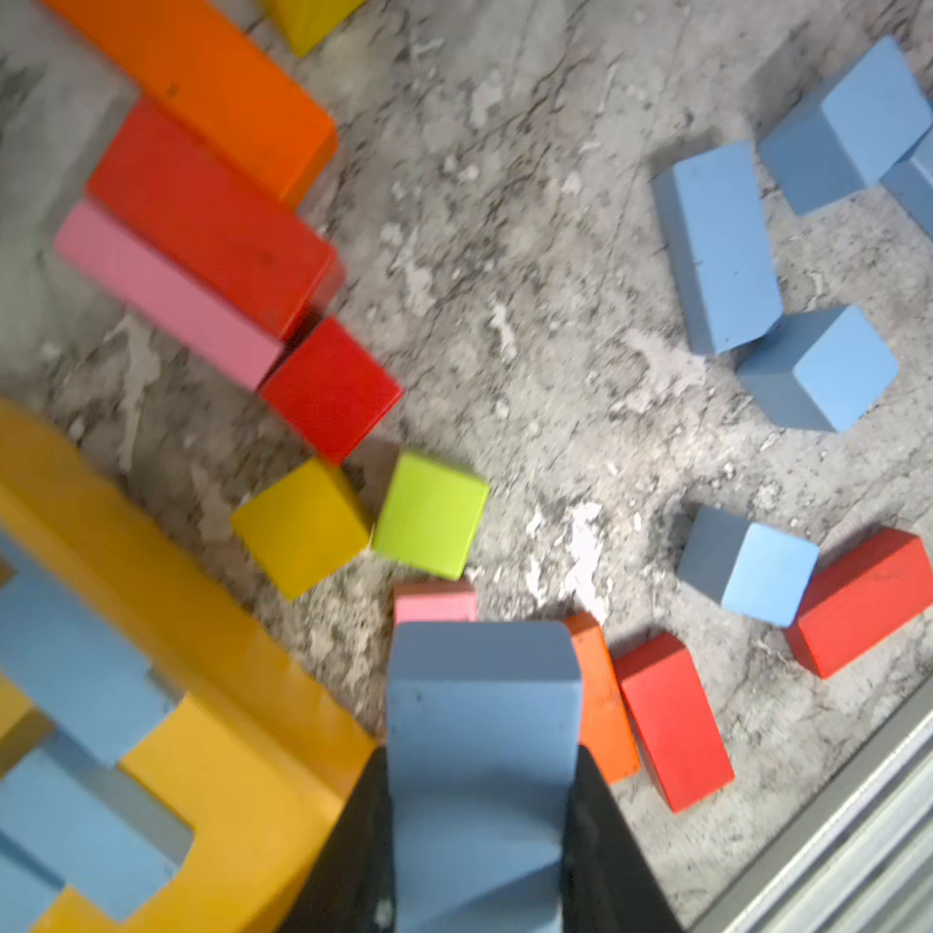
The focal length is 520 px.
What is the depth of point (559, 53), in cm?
16.8
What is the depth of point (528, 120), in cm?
17.0
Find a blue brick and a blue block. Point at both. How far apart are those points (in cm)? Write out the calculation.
Blue brick: at (75, 811), depth ≈ 16.4 cm
Blue block: at (713, 221), depth ≈ 17.1 cm
Gap across the image ≈ 27.1 cm
Depth gap = 17.1 - 16.4 = 0.7 cm
Total distance = sqrt(gap across the image^2 + depth gap^2) = sqrt(27.1^2 + 0.7^2) = 27.1 cm
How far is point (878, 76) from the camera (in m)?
0.157
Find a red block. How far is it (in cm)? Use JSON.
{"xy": [868, 594], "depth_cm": 20.4}
